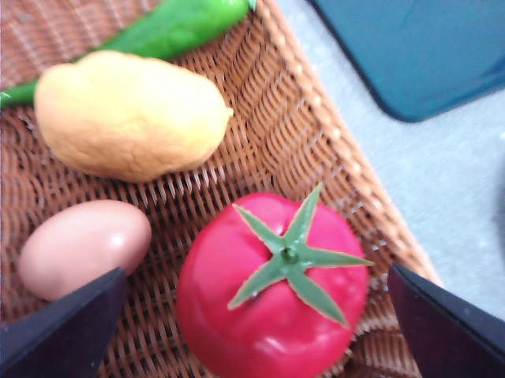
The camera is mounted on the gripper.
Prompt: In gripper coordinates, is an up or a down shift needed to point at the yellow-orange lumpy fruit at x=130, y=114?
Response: Up

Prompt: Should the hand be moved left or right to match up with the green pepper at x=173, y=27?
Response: Left

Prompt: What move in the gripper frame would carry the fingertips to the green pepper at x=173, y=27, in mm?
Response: Left 49 mm; up 86 mm; forward 119 mm

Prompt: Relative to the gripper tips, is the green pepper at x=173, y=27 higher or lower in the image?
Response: Higher

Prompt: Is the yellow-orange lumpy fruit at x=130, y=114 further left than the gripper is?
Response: Yes

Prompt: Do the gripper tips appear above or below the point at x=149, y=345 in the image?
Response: Above

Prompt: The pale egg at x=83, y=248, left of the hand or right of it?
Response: Left

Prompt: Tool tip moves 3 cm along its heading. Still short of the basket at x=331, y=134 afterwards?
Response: Yes

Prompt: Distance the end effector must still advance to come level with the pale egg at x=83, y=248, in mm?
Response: 38 mm

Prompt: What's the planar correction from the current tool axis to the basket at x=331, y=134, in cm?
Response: Right 3.5 cm; up 3.5 cm

